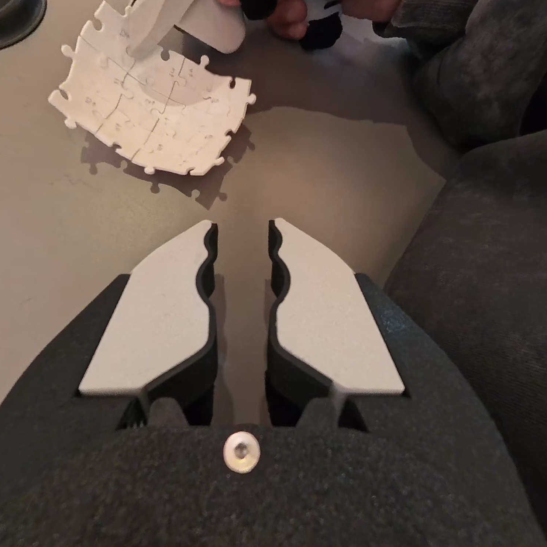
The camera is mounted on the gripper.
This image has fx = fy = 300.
At what distance from the camera does the spot at (112, 86) appear? Answer in mm.
=> 159 mm
how far away is the spot at (348, 170) from the camera in this shot
Answer in mm.
=> 218 mm
Depth reading at the spot at (214, 399)? Answer in mm.
=> 168 mm
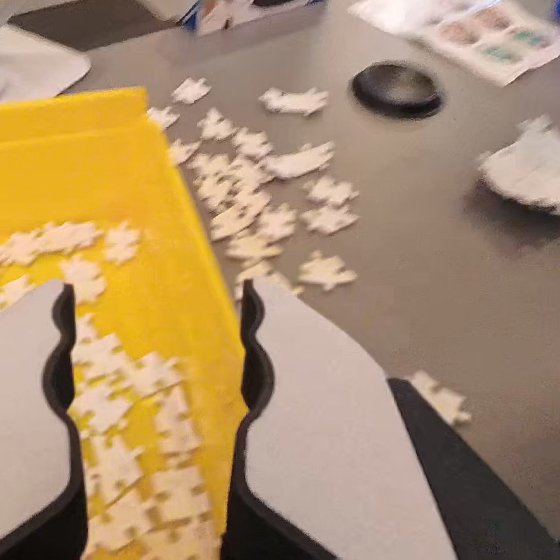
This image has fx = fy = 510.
At what distance from the camera does the spot at (529, 537) appear? Answer in mm.
=> 72 mm
how far away is the spot at (72, 251) from the camera in this shot
Answer in mm.
=> 358 mm
Depth reading at the spot at (61, 166)? Answer in mm.
=> 339 mm
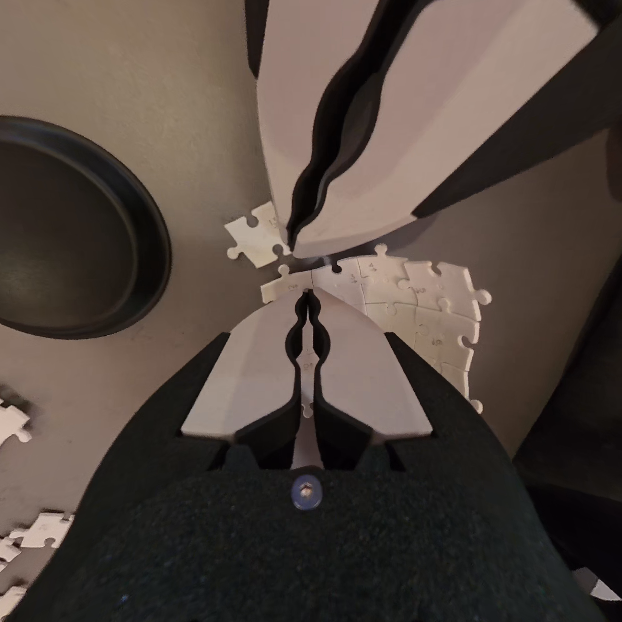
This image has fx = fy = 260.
At what distance from the camera does the spot at (342, 61) appear? Answer in mm.
=> 60 mm
how far away is the spot at (469, 28) from the camera in this shot
Answer in mm.
=> 47 mm
Depth reading at the spot at (104, 356)? Answer in mm.
=> 135 mm
